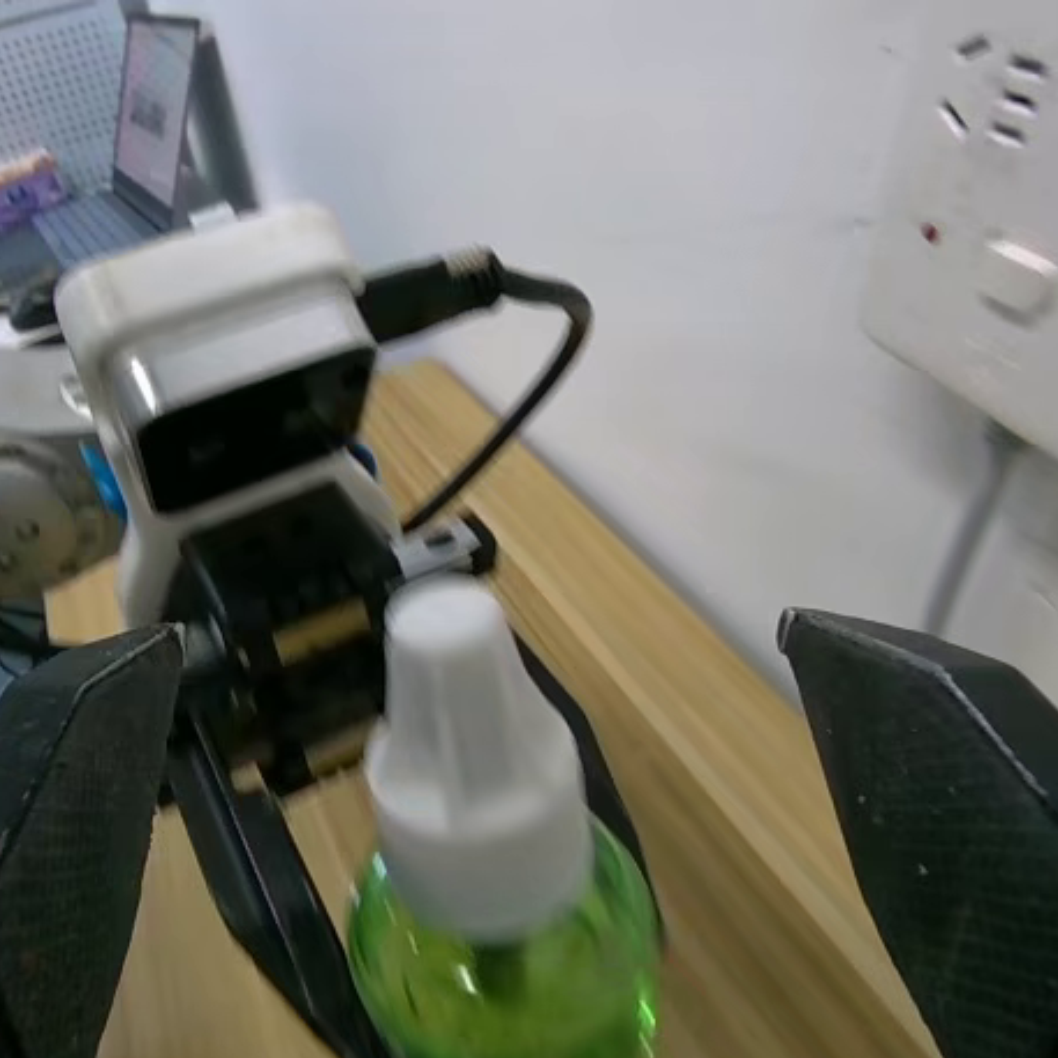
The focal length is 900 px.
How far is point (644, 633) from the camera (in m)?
0.41
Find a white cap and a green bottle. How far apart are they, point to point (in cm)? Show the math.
White cap: at (473, 762), depth ≈ 10.3 cm
Green bottle: at (505, 920), depth ≈ 11.1 cm
Offset in the image plane ≈ 2.2 cm
Depth offset = 11.1 - 10.3 = 0.8 cm
Straight-line distance = sqrt(offset in the image plane^2 + depth offset^2) = sqrt(2.2^2 + 0.8^2) = 2.3 cm
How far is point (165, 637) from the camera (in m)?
0.10
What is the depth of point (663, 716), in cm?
37.3
